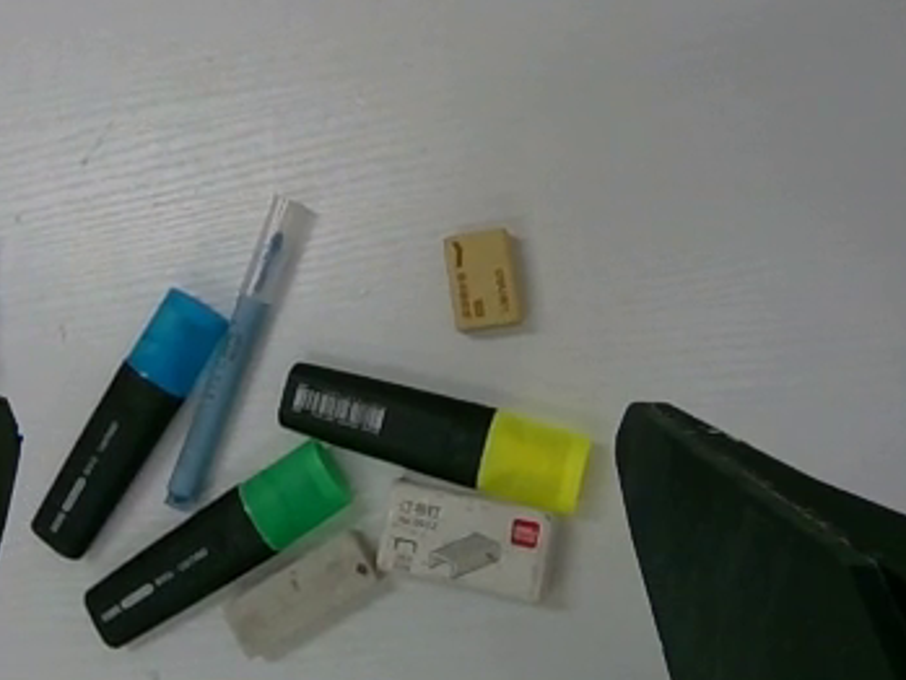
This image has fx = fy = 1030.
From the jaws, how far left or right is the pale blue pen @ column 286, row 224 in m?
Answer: 0.010 metres to the left
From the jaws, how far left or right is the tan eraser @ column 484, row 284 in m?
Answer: 0.057 metres to the right
